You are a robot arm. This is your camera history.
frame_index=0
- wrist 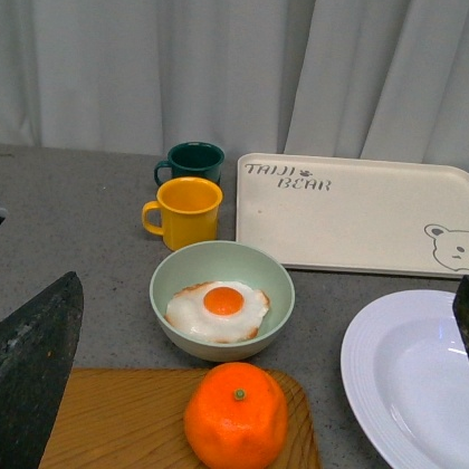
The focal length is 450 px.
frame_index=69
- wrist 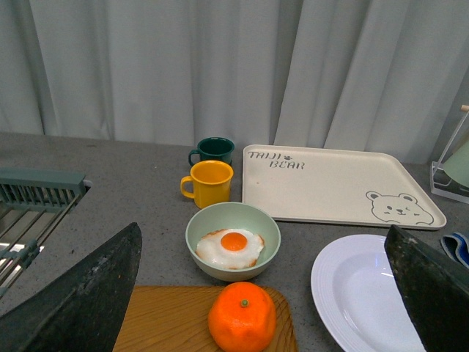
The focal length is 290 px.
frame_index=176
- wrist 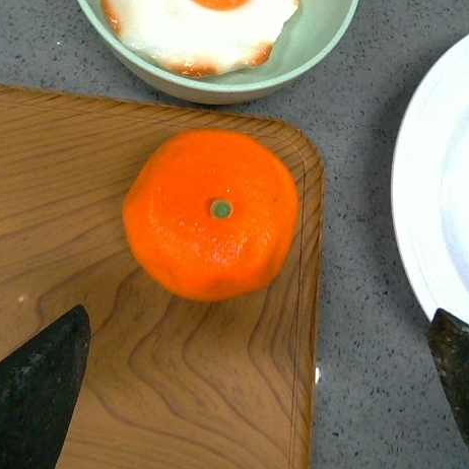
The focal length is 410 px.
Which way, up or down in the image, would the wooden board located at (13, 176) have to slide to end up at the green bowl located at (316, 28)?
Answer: up
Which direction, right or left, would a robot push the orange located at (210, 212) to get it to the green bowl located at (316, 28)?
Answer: right
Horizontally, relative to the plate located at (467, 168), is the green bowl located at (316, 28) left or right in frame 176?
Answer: left
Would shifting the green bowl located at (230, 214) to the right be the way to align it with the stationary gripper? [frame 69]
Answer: yep
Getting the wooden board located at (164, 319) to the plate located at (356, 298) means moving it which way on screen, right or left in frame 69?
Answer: right
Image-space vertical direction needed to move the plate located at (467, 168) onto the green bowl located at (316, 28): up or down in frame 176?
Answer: up
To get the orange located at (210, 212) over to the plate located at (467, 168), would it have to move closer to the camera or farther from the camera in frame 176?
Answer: farther
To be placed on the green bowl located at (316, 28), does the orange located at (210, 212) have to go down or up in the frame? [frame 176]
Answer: up
